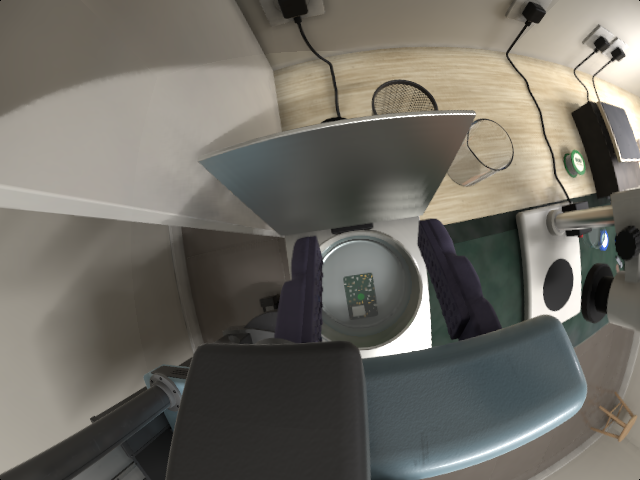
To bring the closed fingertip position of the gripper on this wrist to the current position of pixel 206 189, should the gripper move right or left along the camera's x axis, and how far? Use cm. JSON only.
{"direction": "left", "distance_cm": 6.7}

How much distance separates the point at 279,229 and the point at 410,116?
141 millimetres

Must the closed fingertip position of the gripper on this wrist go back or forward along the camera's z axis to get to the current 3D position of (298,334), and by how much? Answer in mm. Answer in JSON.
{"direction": "back", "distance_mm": 44}

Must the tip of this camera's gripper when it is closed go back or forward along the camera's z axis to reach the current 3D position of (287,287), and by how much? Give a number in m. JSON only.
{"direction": "back", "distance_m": 0.027}

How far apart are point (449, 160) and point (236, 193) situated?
0.124 meters

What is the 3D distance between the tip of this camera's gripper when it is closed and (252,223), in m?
0.092

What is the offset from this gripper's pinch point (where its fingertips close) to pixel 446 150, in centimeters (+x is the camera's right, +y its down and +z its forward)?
(6.6, -5.0, -1.1)

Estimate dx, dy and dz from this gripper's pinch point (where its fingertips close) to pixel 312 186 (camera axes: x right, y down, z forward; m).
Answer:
(-0.005, -0.034, 0.017)

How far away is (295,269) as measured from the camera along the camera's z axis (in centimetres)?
10.0

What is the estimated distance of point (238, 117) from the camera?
19.0cm

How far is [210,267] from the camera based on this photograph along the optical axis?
1.191m

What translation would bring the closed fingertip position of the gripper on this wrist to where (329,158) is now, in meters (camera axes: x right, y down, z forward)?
(0.004, -0.043, -0.007)

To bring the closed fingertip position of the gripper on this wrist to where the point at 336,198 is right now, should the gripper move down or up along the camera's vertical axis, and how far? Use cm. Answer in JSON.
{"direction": "up", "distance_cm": 3.0}

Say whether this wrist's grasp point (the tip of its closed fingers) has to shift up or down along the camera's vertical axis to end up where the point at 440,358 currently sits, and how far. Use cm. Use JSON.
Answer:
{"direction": "down", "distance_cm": 2.4}

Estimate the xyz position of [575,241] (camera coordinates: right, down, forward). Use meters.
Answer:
(0.466, 0.003, 0.260)

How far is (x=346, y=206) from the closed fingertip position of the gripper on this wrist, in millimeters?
59

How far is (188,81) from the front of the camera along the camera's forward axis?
0.112 meters

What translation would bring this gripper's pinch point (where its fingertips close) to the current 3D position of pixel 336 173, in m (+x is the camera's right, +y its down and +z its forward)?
(0.008, -0.039, 0.006)

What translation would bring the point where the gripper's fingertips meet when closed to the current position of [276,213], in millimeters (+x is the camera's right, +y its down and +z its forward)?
(-31, -22, 49)

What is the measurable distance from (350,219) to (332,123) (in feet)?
0.362
